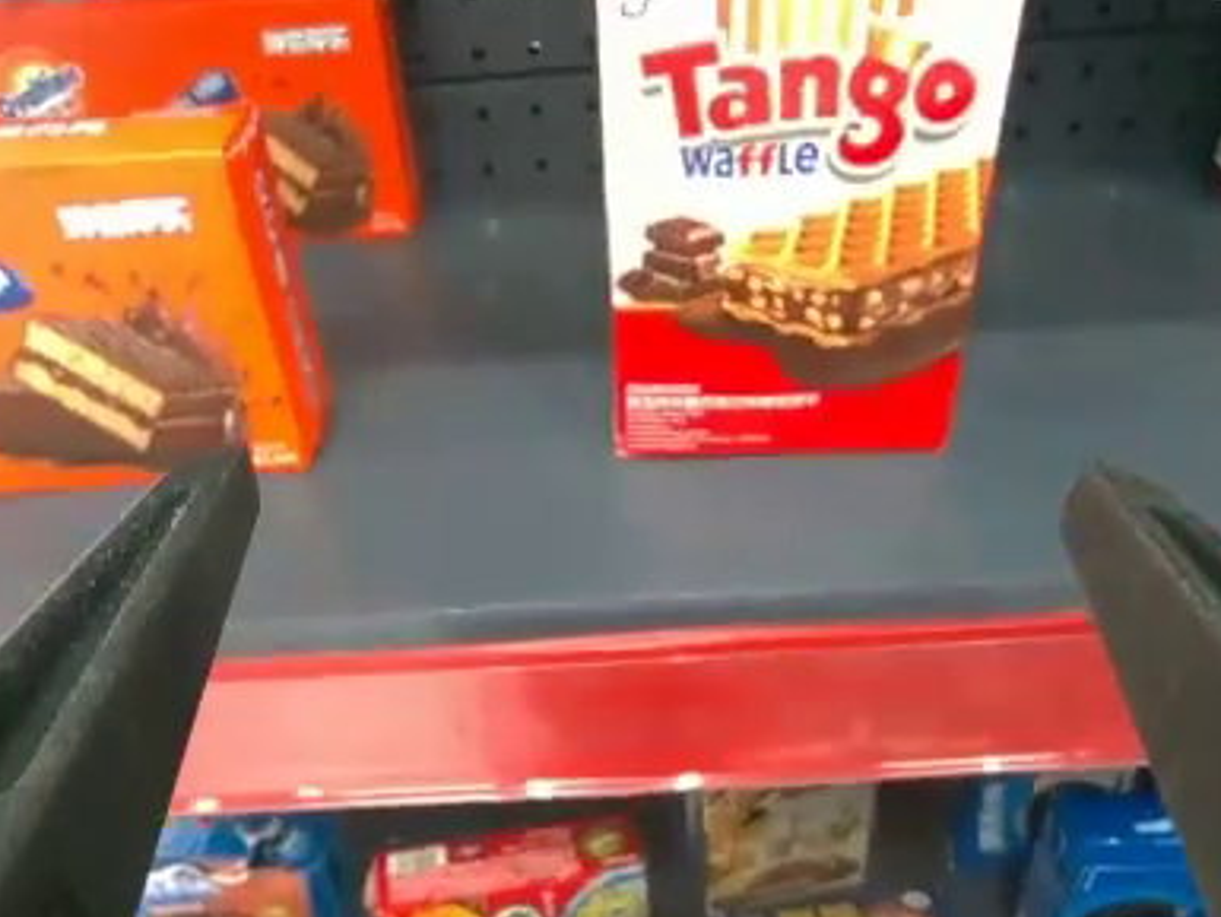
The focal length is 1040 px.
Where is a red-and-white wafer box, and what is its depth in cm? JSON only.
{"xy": [816, 220], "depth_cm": 26.9}
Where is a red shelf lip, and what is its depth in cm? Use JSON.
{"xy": [832, 712], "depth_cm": 26.2}
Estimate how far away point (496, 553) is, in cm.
28.8
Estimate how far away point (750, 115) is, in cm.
25.2
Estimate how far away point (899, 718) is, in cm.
26.5
